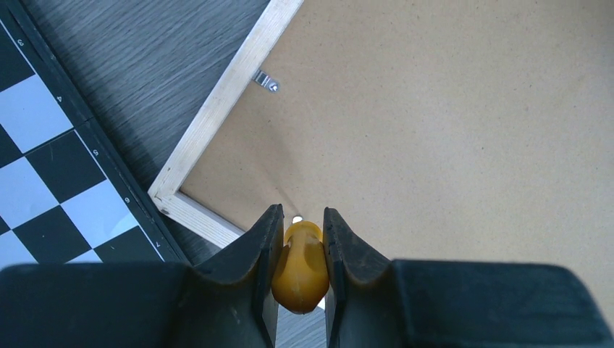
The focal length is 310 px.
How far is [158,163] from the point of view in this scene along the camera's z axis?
0.722 ft

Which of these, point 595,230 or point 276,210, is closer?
point 276,210

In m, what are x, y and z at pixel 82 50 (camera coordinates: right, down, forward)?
(-0.146, -0.082, 0.201)

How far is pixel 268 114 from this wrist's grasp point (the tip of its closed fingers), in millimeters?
89

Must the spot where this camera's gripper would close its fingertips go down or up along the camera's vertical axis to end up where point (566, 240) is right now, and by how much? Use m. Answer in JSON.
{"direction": "down", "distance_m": 0.034}

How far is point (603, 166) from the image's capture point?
0.237 metres

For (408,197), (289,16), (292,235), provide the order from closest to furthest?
1. (292,235)
2. (289,16)
3. (408,197)

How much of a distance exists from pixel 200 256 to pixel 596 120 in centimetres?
31.3

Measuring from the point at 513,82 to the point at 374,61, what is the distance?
10.2cm

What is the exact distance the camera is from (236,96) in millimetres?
199

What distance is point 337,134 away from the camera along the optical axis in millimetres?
218

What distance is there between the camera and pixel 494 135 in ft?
0.740

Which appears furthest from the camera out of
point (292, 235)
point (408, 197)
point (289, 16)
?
point (408, 197)

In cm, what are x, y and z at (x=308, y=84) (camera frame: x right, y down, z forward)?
(0.1, -6.1, 20.9)

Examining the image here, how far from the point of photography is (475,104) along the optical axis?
0.722 feet

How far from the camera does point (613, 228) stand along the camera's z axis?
9.82 inches

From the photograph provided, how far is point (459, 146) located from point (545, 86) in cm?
7.4

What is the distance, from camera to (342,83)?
0.211m

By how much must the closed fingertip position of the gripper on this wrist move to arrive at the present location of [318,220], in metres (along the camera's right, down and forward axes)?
(0.011, 0.014, 0.080)

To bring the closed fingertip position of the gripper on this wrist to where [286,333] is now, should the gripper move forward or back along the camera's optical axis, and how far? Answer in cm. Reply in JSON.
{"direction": "back", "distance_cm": 8.9}

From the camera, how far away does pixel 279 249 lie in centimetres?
9.1

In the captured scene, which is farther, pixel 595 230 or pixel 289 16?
pixel 595 230

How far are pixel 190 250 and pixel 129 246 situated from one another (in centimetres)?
4.2

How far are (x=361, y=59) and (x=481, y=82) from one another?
87 millimetres

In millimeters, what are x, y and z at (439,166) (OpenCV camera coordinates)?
(97, -7, 228)

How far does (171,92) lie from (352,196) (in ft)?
0.476

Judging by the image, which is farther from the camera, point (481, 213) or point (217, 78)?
point (481, 213)
